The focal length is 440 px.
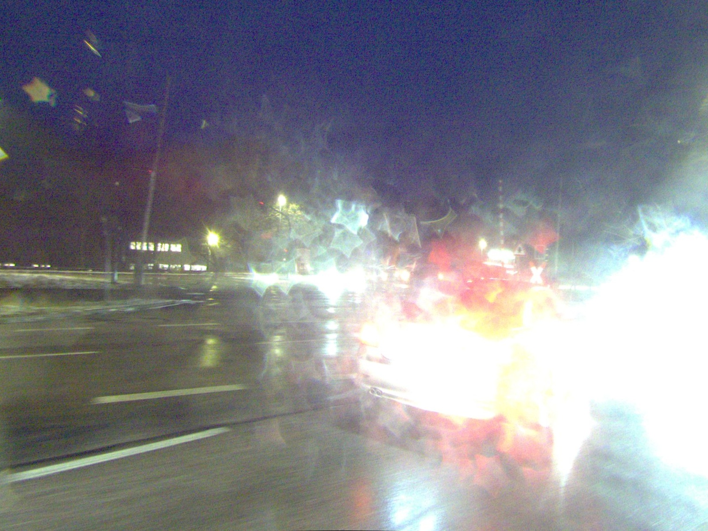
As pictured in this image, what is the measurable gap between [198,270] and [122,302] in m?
31.2

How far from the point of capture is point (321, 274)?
142 ft

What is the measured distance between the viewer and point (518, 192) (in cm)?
2052

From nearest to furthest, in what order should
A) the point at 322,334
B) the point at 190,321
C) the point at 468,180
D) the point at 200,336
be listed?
the point at 200,336, the point at 322,334, the point at 190,321, the point at 468,180

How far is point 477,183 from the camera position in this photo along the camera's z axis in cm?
2100

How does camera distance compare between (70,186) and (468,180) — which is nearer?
(468,180)

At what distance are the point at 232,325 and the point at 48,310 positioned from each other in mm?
5498

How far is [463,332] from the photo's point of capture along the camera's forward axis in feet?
11.6

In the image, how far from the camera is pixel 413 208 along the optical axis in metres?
67.2

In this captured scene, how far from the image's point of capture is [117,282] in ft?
79.9

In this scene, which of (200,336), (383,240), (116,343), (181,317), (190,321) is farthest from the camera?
(383,240)

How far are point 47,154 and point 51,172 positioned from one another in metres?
1.58

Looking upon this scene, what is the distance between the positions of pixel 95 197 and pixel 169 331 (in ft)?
160

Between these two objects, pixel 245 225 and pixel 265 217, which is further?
pixel 265 217

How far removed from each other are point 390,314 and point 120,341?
21.9 ft

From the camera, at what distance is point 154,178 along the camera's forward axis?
81.4 feet

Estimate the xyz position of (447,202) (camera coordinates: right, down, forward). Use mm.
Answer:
(14320, -9187, 67001)

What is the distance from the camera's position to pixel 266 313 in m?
13.7

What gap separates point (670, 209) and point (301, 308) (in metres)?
33.1

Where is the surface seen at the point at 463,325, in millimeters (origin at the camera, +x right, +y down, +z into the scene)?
(888, 470, 3560)

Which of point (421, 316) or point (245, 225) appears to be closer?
point (421, 316)

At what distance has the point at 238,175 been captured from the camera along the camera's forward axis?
46613 mm

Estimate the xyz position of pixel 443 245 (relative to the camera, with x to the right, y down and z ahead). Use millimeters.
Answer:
(14237, -3034, 69336)
